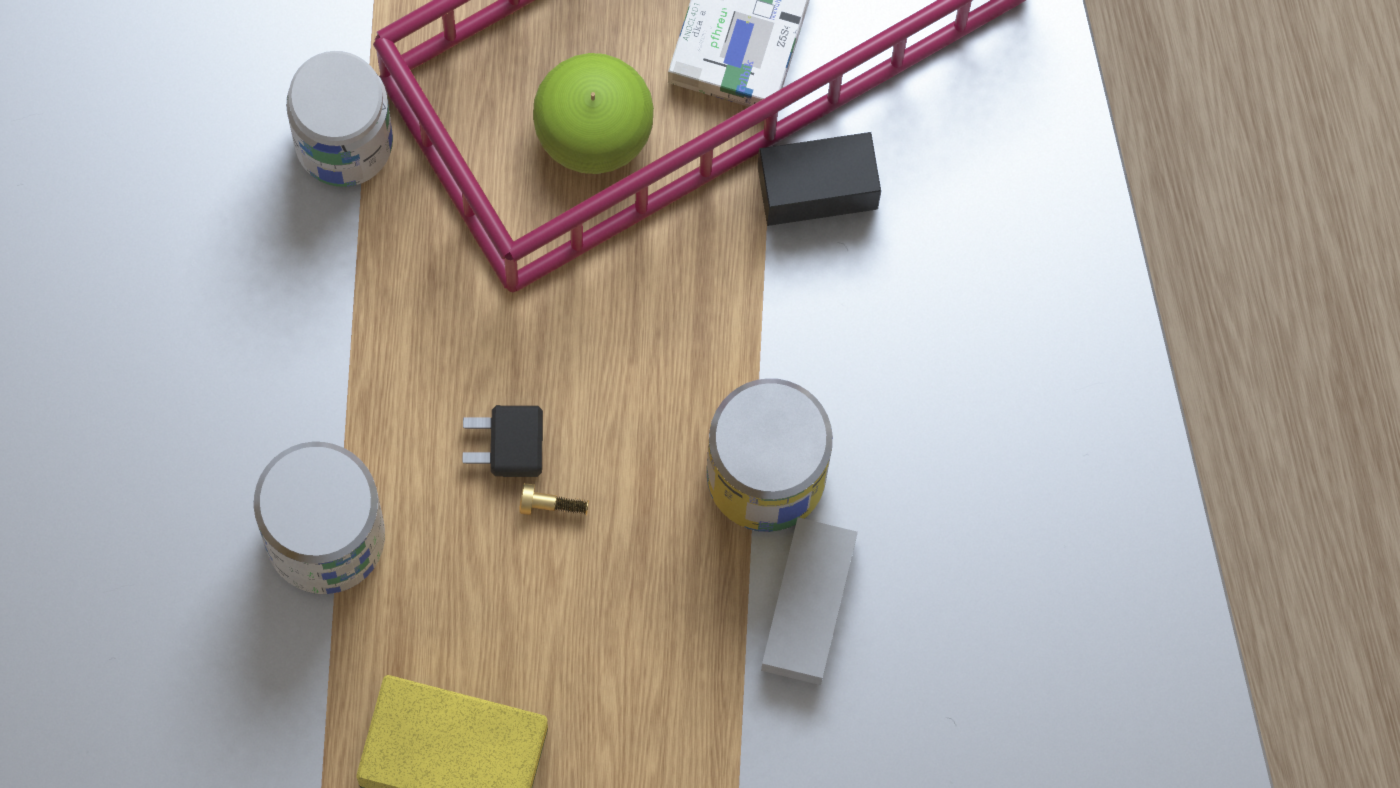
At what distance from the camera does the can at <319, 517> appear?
The camera is 10.5 feet from the can at <319, 517>.
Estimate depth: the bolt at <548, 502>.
10.9 feet or so.
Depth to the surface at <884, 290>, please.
It's about 11.0 feet away.
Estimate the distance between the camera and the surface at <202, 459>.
Roughly 10.9 feet.
